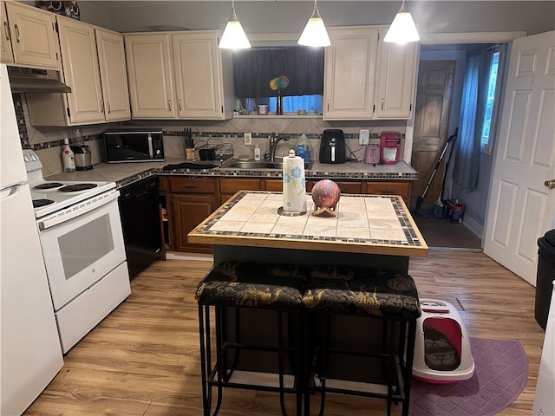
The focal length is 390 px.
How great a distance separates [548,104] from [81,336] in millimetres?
3749

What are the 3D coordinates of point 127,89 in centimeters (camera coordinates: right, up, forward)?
(-144, 113, 377)

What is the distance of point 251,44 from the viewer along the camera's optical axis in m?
3.76

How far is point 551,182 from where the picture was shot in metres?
2.97

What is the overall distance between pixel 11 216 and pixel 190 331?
1.31 metres

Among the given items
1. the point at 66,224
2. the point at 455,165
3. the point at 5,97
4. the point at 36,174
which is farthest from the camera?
the point at 455,165

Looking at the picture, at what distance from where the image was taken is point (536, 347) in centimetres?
245

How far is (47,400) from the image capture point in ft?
6.81

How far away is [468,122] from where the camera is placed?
471 centimetres

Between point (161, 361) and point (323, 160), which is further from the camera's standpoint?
point (323, 160)

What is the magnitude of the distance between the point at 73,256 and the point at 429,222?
4021 mm

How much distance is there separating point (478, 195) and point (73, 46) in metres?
4.35

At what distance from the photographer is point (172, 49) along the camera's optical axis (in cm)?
363

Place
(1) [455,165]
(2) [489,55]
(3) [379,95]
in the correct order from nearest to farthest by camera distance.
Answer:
1. (3) [379,95]
2. (2) [489,55]
3. (1) [455,165]

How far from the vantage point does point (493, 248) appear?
12.3 feet

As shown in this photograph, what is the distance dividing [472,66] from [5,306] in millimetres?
5029

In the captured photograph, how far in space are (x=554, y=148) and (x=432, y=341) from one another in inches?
75.0

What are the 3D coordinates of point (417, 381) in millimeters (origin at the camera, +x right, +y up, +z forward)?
(770, -956, 2166)

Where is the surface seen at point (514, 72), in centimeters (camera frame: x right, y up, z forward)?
(205, 117, 340)

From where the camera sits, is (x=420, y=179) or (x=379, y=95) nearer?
(x=379, y=95)

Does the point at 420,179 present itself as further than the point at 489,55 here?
Yes

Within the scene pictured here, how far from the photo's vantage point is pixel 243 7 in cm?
370

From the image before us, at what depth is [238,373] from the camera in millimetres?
2184
